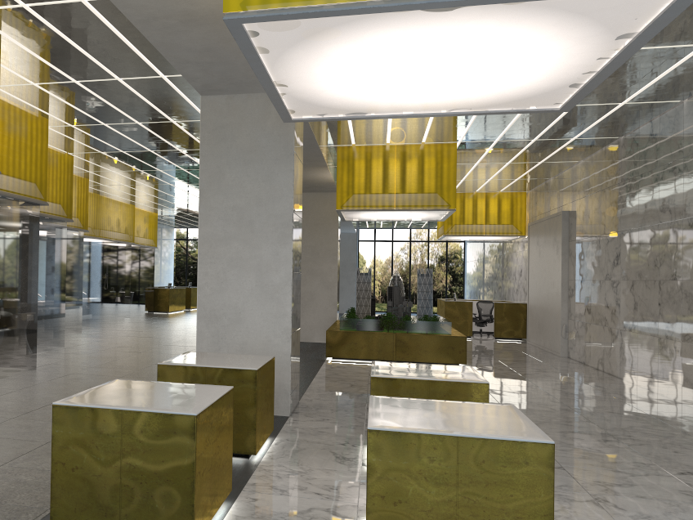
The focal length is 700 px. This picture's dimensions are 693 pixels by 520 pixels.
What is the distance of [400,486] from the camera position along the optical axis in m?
5.44

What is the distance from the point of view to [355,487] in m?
7.83

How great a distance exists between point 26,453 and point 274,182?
5.86 metres

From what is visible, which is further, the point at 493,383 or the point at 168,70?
the point at 493,383

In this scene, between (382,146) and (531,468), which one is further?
(382,146)

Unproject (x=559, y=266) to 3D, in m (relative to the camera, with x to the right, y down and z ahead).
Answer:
(6.51, 0.23, 24.30)

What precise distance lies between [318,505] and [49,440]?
4.01 m

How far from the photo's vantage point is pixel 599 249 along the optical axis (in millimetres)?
20848

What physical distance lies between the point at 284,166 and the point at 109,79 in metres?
3.86

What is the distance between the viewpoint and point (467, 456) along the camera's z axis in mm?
5426

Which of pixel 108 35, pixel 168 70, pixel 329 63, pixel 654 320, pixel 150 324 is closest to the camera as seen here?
pixel 329 63

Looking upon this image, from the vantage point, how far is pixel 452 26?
216 inches

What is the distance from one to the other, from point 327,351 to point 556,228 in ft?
30.9

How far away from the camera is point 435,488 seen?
5.43m

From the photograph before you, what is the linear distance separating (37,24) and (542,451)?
854 cm

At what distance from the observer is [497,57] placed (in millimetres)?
6298

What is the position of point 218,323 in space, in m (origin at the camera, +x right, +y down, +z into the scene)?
(-2.13, 1.07, 11.62)

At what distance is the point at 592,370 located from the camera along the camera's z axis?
2046cm

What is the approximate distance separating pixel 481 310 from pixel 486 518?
26873 millimetres

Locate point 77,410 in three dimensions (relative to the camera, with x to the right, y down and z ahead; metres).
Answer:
(-2.25, 1.27, 5.56)

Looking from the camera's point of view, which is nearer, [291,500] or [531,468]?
[531,468]

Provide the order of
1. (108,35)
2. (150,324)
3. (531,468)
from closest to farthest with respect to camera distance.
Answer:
1. (531,468)
2. (108,35)
3. (150,324)

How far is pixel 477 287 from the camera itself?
4422 centimetres
